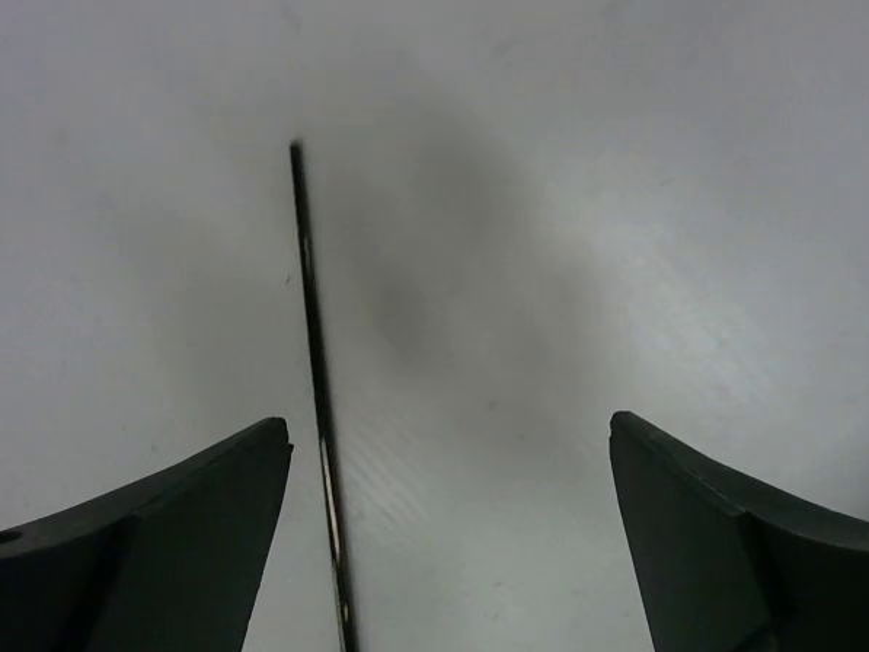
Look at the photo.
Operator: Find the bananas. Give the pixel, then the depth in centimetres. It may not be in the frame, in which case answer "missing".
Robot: missing
